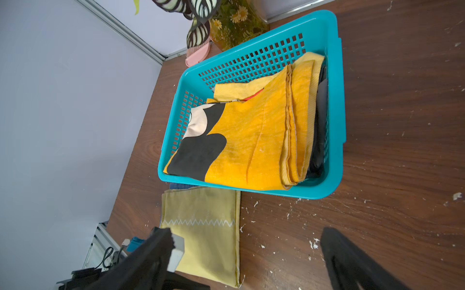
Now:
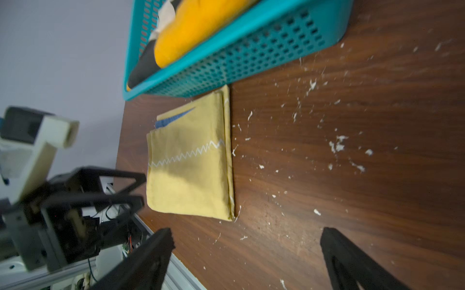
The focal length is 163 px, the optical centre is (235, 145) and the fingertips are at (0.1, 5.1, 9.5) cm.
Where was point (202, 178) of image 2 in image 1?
[212, 245]
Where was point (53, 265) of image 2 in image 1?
out of view
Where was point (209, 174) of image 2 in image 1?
[220, 245]
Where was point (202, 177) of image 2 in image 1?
[213, 245]
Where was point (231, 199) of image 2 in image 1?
[237, 269]
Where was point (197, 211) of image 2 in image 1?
[206, 274]
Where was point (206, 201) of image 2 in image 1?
[215, 267]
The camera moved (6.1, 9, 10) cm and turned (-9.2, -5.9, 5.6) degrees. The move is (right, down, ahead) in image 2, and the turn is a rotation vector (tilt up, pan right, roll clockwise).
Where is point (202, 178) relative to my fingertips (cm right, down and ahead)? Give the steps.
Same point in image 1: (212, 245)
Lens distortion: small
Without the rotation = (212, 245) rotated by (9.2, 5.9, -5.6) degrees = (238, 212)
Shift in x = 238 - 202 = 36 px
Pixels from centre = 238 - 235 = 3 px
Depth = (focal length * move right - pixels from centre * move ahead) / shift = (163 * 6.1 - 3 * 10) / 36 = (994.3 - 30) / 36 = 964.3 / 36 = 26.8 cm
Right of the camera: about -5.5 cm
Down from the camera: about 5.1 cm
Offset = (right, down, depth) - fingertips = (-5.5, 5.1, 26.8) - (0.1, 5.1, 9.5) = (-5.6, 0.0, 17.3) cm
Between the fingers? no
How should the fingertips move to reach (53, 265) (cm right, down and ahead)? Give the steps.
Same point in image 1: out of view, so can't triangulate
Estimated depth: about 15.7 cm
Right of the camera: about -17.6 cm
Down from the camera: about 10.8 cm
Offset = (right, down, depth) - fingertips = (-17.6, 10.8, 15.7) - (0.1, 5.1, 9.5) = (-17.7, 5.7, 6.2) cm
Between the fingers? no
